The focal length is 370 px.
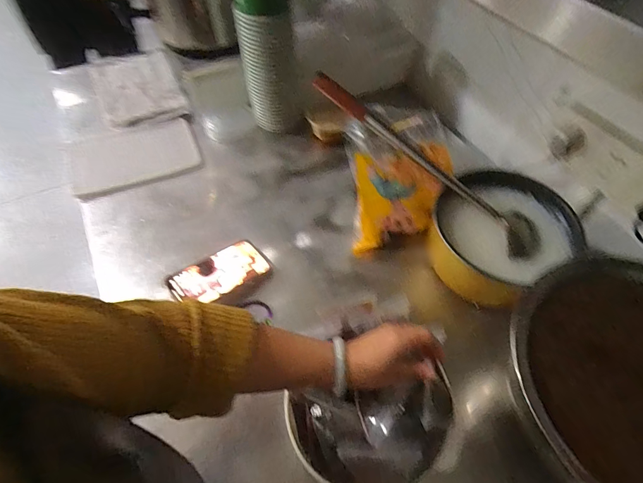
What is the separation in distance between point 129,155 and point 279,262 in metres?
0.552

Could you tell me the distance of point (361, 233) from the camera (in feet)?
2.177

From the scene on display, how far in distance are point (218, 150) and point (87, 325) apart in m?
0.621

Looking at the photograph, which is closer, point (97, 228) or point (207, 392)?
point (207, 392)

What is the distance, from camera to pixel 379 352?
1.321 ft

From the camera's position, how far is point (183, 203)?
2.420 ft

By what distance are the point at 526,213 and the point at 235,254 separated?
502 mm

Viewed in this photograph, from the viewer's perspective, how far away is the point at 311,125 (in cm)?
80.5

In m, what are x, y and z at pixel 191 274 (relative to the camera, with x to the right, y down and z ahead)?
(-0.208, 0.051, 0.597)

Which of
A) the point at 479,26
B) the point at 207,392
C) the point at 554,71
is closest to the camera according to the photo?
the point at 207,392

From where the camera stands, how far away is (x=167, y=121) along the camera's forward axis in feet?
2.760

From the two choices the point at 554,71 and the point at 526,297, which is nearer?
the point at 526,297

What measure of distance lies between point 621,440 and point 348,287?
400 mm

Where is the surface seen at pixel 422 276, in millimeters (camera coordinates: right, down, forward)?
(174, 60, 630)

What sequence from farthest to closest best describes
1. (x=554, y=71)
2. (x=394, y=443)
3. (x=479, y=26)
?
(x=479, y=26)
(x=554, y=71)
(x=394, y=443)

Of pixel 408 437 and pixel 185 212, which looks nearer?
pixel 408 437

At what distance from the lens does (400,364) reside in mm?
402

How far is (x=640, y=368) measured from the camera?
1.339ft

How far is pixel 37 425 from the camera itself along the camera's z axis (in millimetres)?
218

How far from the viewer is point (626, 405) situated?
39.3 cm

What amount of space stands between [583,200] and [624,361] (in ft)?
1.203

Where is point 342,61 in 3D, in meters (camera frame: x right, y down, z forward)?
(0.060, -0.510, 1.013)

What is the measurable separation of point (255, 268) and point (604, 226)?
0.630 meters
